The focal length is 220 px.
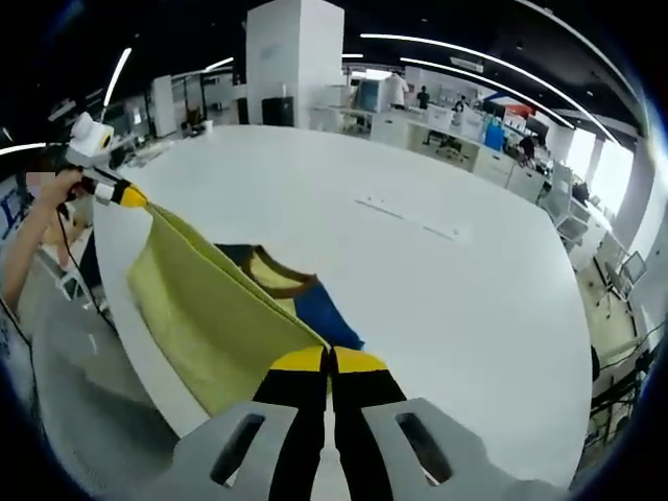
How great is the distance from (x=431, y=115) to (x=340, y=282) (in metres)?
2.228

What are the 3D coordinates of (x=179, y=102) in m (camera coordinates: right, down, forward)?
(-4.140, -4.095, 3.931)

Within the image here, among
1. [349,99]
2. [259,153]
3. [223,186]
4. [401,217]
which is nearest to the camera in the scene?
[401,217]

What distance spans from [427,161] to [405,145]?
150.0cm

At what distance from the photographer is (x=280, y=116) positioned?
228.4 centimetres

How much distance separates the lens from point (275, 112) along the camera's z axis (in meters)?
2.274

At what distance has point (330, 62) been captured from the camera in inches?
89.90

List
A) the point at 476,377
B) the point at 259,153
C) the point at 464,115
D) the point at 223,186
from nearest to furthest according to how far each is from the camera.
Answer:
1. the point at 476,377
2. the point at 223,186
3. the point at 259,153
4. the point at 464,115

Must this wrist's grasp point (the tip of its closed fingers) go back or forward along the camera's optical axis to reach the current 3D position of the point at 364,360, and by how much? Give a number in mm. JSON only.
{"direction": "back", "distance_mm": 34}

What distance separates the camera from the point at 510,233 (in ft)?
1.560

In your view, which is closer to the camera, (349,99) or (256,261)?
(256,261)

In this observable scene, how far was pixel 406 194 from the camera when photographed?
57.7 cm

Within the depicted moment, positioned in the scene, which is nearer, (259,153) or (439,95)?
(259,153)

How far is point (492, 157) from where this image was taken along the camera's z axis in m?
1.557

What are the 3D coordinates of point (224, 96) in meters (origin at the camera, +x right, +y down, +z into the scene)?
(-2.696, -3.989, 4.149)

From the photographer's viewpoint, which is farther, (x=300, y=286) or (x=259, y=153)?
(x=259, y=153)

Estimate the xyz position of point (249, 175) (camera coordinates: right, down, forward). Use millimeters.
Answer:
(-253, -241, 636)

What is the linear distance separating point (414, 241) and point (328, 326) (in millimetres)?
256

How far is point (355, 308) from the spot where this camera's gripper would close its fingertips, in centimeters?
18.5

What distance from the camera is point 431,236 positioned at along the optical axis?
0.443 m

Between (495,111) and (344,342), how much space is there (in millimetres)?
5757

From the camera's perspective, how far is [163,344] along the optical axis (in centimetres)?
21.5

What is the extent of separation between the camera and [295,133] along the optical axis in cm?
107.2

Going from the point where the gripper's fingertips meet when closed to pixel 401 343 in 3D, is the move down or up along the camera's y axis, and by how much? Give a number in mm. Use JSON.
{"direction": "down", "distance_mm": 67}

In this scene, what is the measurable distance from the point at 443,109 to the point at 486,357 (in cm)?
229.0

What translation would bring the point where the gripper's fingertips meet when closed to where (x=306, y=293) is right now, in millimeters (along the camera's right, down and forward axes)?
(-46, 5, 189)

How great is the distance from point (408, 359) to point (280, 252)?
10.84 inches
